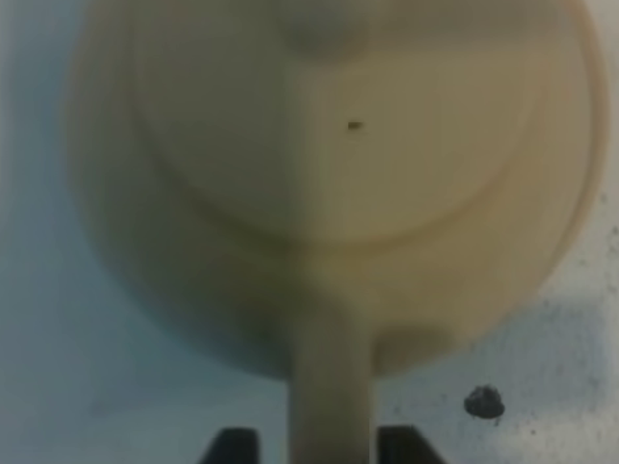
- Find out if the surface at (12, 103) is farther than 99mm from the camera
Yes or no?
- yes
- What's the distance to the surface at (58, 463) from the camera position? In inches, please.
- 6.8in
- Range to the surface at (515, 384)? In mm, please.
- 177mm
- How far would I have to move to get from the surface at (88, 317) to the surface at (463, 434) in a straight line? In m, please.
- 0.086m
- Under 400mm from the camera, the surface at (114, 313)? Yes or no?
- yes
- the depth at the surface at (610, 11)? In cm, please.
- 18.5cm
